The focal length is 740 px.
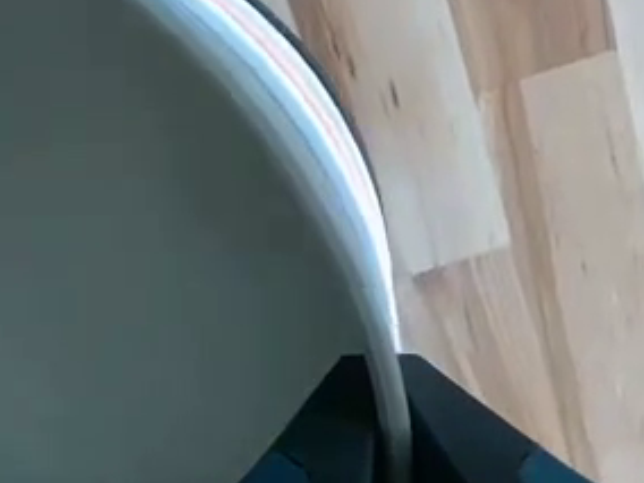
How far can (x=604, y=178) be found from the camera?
0.765 feet

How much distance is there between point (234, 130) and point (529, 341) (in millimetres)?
181

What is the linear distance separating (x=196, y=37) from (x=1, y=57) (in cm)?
3.7

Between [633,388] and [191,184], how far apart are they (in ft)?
0.68

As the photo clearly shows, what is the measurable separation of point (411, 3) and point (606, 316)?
4.76 inches

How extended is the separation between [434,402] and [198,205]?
0.140ft

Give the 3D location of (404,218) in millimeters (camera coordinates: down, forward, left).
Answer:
(-7, 240, -27)

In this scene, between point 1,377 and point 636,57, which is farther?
point 636,57

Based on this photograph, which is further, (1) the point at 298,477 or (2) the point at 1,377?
(2) the point at 1,377

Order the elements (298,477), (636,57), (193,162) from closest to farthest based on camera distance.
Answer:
(298,477), (193,162), (636,57)

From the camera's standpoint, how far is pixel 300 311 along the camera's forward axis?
0.336 ft

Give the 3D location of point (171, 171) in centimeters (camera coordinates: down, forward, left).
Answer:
(-1.0, 10.3, 2.1)

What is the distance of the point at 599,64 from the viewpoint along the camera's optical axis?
223 mm

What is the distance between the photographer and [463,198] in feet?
0.78

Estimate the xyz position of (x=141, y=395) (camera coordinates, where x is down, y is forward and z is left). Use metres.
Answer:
(0.025, 0.117, 0.029)

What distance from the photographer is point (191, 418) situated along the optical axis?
11.5 centimetres

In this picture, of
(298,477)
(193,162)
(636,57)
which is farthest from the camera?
(636,57)

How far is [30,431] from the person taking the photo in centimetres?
12.3

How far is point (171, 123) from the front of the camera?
0.10 metres

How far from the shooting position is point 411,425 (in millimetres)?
83

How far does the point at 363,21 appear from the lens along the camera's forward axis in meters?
0.22

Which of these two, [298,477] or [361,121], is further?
[361,121]
